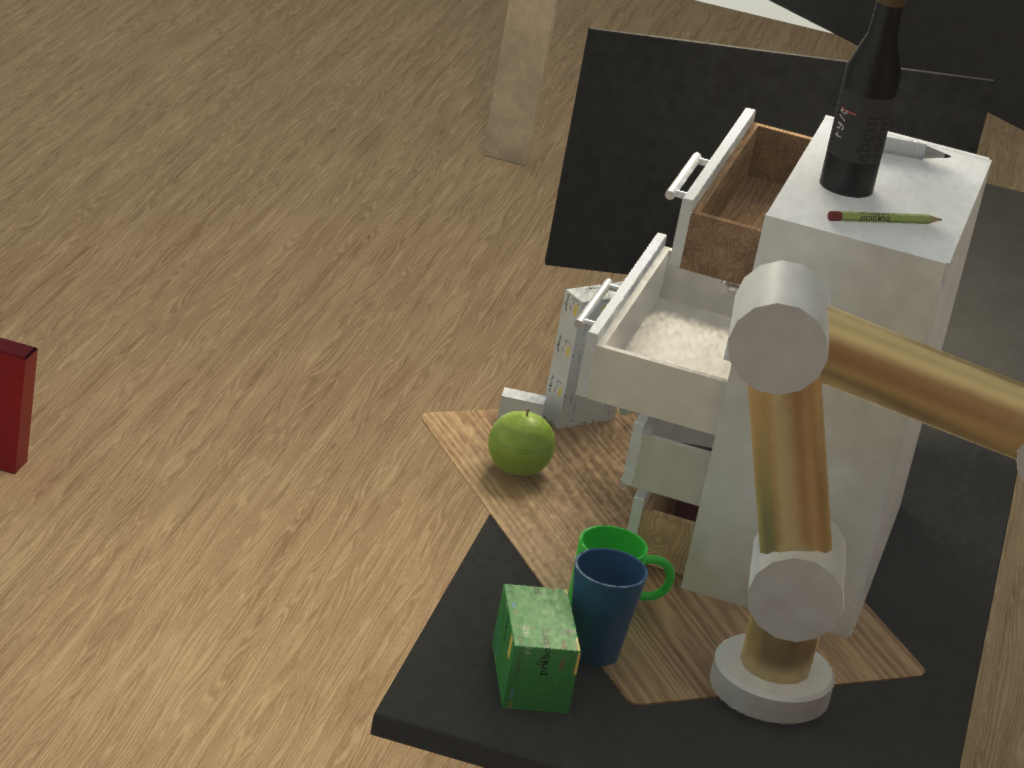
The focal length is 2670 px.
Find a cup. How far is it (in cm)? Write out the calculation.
Pixel: (605, 601)
Edge pixels: (603, 665), (612, 549)
Span in pixels = √((612 - 603)² + (665 - 549)²) = 116 px
Physical span ≈ 12.4 cm
Distance from the camera = focal length × physical span / span in pixels = 2670 × 12.4 / 116 = 285.4 cm
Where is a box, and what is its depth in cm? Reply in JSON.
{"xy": [535, 649], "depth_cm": 272.5}
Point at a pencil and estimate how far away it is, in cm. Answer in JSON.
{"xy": [881, 217], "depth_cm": 284.7}
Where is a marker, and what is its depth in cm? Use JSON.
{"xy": [911, 149], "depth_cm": 303.1}
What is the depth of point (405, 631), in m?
4.35
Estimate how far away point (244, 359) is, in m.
5.11
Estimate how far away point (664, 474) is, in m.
2.99
